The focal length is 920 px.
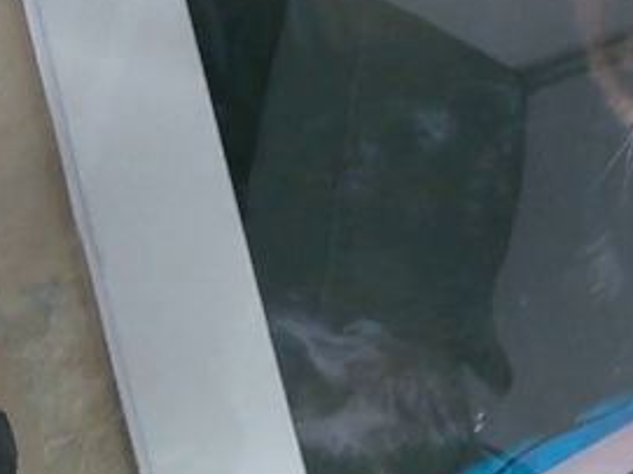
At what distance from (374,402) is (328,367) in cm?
1.1

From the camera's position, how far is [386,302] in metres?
0.177

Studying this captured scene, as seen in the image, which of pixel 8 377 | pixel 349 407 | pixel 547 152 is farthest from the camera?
pixel 547 152

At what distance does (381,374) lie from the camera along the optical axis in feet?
0.571

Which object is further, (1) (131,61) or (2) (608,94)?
(2) (608,94)

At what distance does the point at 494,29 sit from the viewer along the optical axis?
7.77 inches

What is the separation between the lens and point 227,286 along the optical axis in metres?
0.164

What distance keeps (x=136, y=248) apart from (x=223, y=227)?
16mm

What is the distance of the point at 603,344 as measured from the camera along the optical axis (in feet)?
0.649

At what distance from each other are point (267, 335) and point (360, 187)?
1.33 inches

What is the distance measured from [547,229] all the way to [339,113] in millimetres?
54

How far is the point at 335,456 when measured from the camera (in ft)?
0.552

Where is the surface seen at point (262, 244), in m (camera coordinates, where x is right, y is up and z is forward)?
(-0.009, -0.001, 0.168)

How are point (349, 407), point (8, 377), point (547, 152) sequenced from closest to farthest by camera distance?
point (8, 377)
point (349, 407)
point (547, 152)

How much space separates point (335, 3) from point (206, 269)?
0.060 metres

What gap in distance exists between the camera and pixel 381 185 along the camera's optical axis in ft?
0.590

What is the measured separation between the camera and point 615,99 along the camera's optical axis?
21.0cm

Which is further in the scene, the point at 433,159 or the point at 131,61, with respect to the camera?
the point at 433,159

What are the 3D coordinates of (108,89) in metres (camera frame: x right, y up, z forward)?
(-0.036, 0.026, 0.161)

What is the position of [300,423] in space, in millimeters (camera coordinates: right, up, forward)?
(-2, -32, 166)

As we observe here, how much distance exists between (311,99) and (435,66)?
3.1 cm

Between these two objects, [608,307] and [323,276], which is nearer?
[323,276]

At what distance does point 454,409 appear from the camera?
180 millimetres
